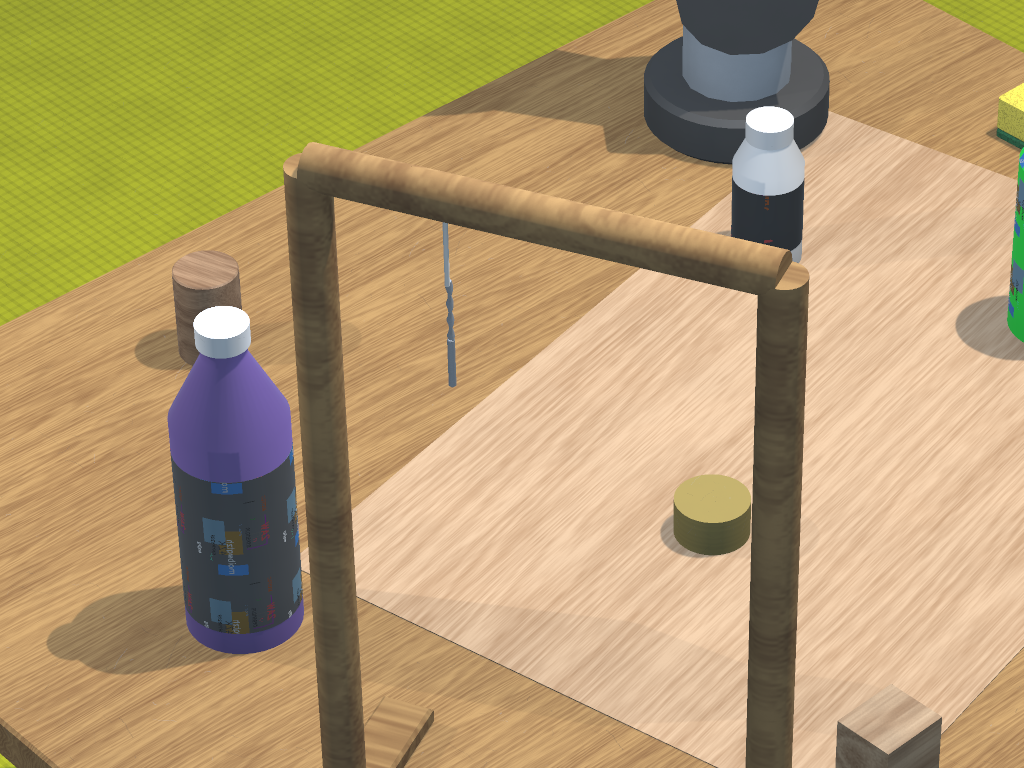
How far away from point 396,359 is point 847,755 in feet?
1.555

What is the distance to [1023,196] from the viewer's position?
2.277 metres

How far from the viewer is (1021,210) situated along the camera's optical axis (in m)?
2.285

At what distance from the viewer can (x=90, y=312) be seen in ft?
7.830

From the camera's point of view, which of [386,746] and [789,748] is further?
[386,746]

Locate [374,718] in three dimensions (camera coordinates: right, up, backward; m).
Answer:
(-0.075, -0.182, -2.063)

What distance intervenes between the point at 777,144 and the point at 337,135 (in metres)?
1.837

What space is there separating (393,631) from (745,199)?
0.408 metres

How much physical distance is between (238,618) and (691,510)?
0.271m

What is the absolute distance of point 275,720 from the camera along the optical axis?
2.081m

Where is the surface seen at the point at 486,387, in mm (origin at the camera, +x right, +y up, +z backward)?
(-16, -2, -2317)

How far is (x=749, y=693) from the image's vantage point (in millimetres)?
1842

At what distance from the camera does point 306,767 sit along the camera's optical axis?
2050mm

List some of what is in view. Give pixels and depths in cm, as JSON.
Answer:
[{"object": "cap", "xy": [712, 514], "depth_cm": 217.6}]

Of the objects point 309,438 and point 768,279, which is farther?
point 309,438

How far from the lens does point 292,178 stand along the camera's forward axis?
1.766 metres

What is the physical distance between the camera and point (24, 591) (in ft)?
7.126

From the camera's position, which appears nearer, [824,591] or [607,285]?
[824,591]
